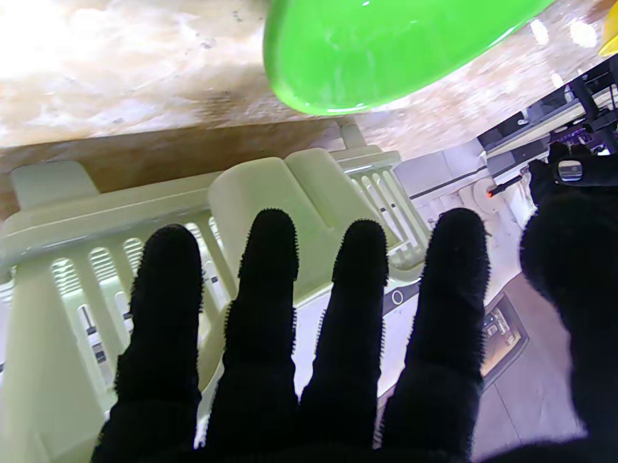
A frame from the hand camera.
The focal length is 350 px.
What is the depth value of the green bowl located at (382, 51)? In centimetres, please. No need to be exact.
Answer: 21 cm
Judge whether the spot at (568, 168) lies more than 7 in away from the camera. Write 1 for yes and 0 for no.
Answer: 1
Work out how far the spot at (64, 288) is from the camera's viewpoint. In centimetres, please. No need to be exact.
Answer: 22 cm
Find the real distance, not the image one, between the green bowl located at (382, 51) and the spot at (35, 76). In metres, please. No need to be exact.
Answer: 0.18 m
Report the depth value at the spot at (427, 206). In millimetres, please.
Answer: 863 mm
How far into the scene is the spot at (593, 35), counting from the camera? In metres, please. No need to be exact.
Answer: 0.49 m
